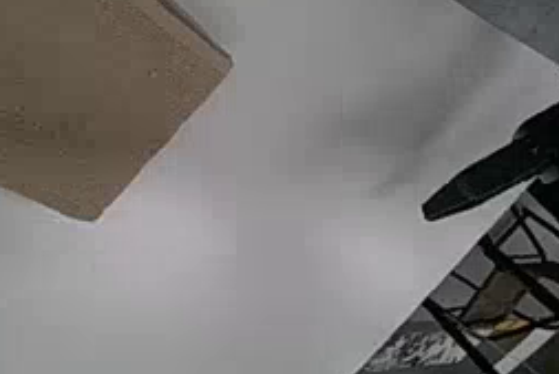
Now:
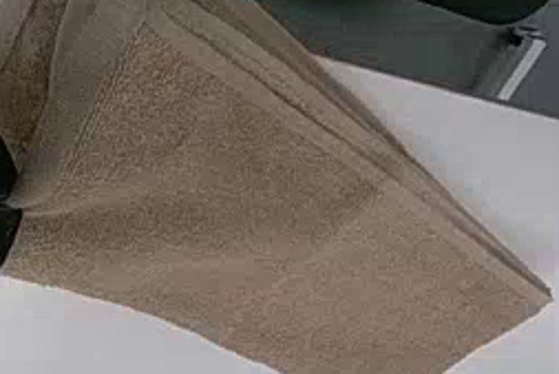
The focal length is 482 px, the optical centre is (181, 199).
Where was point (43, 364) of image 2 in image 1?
out of view
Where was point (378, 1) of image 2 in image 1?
out of view
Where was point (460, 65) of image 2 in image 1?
out of view
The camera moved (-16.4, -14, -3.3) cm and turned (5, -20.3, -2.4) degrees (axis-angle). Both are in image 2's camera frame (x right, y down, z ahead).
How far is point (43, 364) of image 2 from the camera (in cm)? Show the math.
Same point in image 1: out of view, so can't triangulate
Estimated depth: about 37.4 cm
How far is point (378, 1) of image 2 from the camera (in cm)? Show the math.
Same point in image 1: out of view, so can't triangulate
Estimated depth: about 101.7 cm
